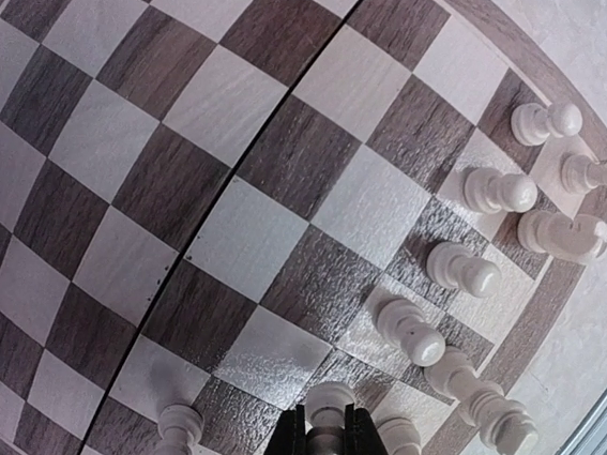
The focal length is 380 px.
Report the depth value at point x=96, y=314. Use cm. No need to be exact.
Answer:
Looks like 11 centimeters.
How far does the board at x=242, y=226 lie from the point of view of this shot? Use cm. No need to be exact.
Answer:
The depth is 12 centimeters.
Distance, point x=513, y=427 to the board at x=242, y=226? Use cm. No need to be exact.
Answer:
roughly 10 centimeters
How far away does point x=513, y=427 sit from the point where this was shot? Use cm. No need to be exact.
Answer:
Close to 8 centimeters.
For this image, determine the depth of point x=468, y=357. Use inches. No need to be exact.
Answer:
About 5 inches from the camera.
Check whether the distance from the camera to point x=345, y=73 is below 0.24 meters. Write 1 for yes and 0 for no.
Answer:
1
